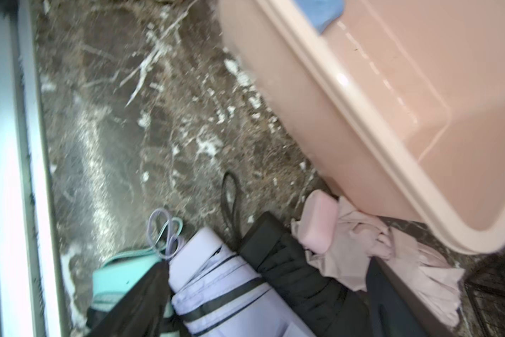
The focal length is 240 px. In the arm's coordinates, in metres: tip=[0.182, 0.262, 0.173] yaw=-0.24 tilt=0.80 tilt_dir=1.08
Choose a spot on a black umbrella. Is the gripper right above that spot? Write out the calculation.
Black umbrella: at (297, 269)
Going straight down, the gripper lands at: (226, 246)
Offset right in the picture ~ 0.065 m
Offset up in the picture ~ -0.018 m
Picture right, in the arm's axes = (cos(yaw), sin(yaw)) = (cos(-0.24), sin(-0.24)) = (0.971, -0.238)
Picture up, in the arm's axes = (-sin(yaw), cos(yaw)) = (0.238, 0.971)
Move = offset right * picture right + offset up * picture up = 0.065 * (0.971, -0.238) + (-0.018) * (0.238, 0.971) = (0.059, -0.033) m
Target = tip + move = (0.182, 0.262) + (0.059, -0.033) = (0.241, 0.229) m
Length of the move = sqrt(0.059**2 + (-0.033)**2) = 0.068 m
Lined up (within 0.02 m)? 0.068 >= 0.02, so no
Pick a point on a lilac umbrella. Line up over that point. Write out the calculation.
Lilac umbrella: at (224, 280)
Going straight down, the gripper lands at: (226, 246)
Offset right in the picture ~ -0.002 m
Offset up in the picture ~ -0.024 m
Picture right, in the arm's axes = (cos(yaw), sin(yaw)) = (cos(-0.24), sin(-0.24)) = (0.971, -0.238)
Picture up, in the arm's axes = (-sin(yaw), cos(yaw)) = (0.238, 0.971)
Move = offset right * picture right + offset up * picture up = -0.002 * (0.971, -0.238) + (-0.024) * (0.238, 0.971) = (-0.008, -0.023) m
Target = tip + move = (0.182, 0.262) + (-0.008, -0.023) = (0.174, 0.239) m
Length of the move = sqrt((-0.008)**2 + (-0.023)**2) = 0.024 m
Already lined up (within 0.02 m)? 0.024 >= 0.02, so no
